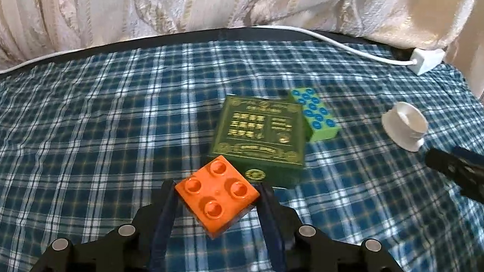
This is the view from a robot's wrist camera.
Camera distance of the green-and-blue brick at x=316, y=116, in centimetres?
19.8
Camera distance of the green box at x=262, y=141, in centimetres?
15.6
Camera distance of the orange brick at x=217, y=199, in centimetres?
10.3
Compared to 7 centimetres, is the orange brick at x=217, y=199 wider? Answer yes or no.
No.
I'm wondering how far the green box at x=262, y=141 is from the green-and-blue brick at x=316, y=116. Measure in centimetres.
7.6
